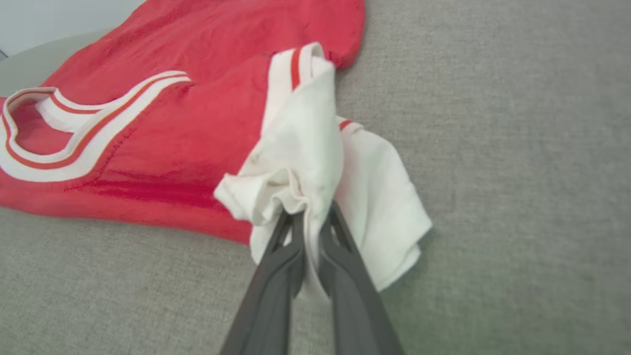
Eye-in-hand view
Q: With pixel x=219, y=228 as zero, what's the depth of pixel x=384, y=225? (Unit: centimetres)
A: -2.4 cm
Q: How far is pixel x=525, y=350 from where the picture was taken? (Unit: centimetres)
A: 9.5 cm
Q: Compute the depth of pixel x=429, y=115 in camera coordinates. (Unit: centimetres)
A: 15.4 cm
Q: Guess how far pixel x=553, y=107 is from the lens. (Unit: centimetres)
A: 14.4 cm
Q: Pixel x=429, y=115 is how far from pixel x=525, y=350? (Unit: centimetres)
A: 10.7 cm
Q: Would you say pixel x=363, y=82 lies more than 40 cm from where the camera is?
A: No
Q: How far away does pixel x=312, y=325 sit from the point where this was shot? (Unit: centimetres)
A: 11.0 cm
